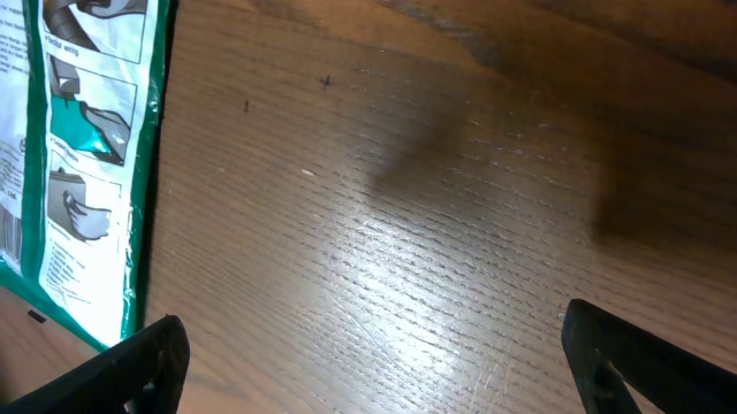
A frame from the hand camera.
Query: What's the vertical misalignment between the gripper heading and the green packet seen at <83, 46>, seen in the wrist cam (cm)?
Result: up 6.7
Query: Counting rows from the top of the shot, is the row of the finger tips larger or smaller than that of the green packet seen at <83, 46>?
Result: larger
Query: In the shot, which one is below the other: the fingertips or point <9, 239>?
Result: the fingertips
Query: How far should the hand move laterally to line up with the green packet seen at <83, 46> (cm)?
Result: left 12.0
